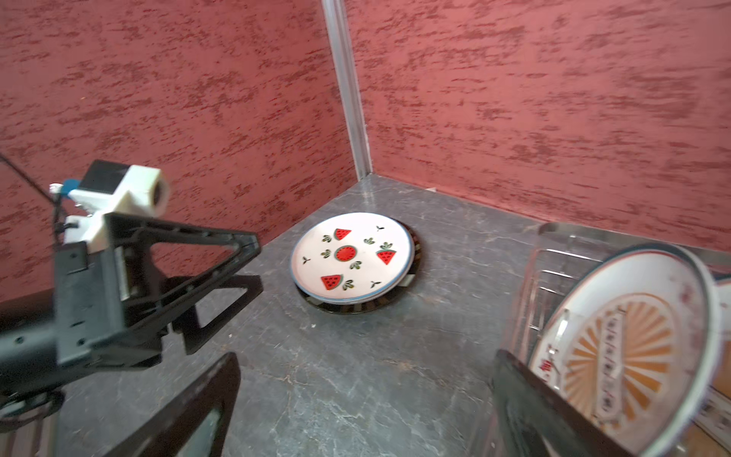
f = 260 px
> What's the distance to the white watermelon plate @ (352, 257) from the camera position? Answer in millimetres.
442
> Determine whether the larger dark-rimmed plate @ (347, 307) is positioned at a distance of less than 900 mm from the camera.
Yes
> I'd like the distance from the camera to the orange sunburst plate @ (633, 356). Answer in millimetres.
178
> What's the as-the-crow-flies distance from the orange sunburst plate @ (633, 356) to the larger dark-rimmed plate @ (347, 307)? Answer in millimetres.
284
